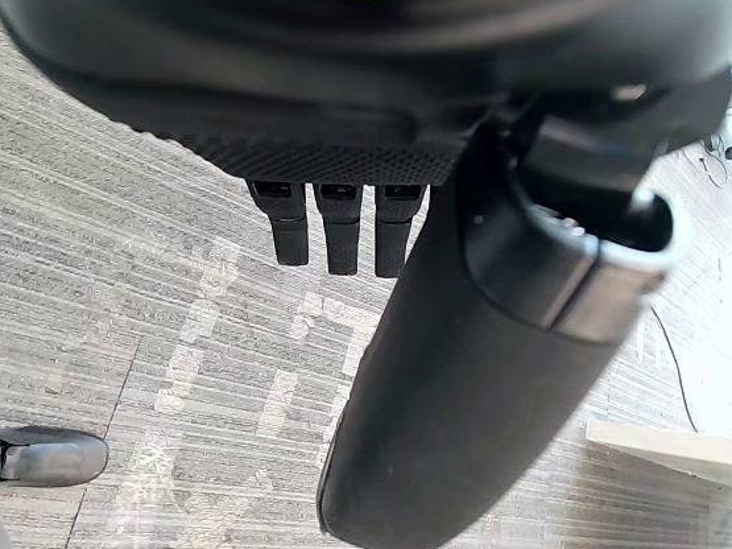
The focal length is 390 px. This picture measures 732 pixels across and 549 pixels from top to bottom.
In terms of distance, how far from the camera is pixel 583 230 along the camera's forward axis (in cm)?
5.1

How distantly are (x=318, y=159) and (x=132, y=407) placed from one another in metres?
0.599

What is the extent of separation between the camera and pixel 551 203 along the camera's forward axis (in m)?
0.051

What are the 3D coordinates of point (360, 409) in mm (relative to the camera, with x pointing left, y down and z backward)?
(1, 25, -72)

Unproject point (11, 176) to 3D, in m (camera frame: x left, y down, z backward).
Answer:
(0.445, -0.123, -0.503)

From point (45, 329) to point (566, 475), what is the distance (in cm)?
119.1

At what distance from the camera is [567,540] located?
0.994 m

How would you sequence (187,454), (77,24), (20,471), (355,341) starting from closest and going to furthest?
(77,24) < (20,471) < (187,454) < (355,341)

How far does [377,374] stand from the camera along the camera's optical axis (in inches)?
2.65

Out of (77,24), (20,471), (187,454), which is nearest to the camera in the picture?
(77,24)

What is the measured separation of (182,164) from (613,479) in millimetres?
1402

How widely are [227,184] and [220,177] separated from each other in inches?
0.53

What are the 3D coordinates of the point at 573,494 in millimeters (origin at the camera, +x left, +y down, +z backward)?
(-570, 604, -1031)

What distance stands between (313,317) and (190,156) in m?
0.322

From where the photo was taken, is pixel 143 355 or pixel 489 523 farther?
pixel 489 523

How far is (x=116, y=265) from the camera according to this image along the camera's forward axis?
0.550 m

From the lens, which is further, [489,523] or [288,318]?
[489,523]

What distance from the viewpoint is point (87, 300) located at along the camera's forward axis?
527mm

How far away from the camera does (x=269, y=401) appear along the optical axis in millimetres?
641

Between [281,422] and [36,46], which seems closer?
[36,46]

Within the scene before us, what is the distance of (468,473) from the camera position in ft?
0.206

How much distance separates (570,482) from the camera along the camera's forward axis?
103.4cm

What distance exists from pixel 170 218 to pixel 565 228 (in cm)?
63.7
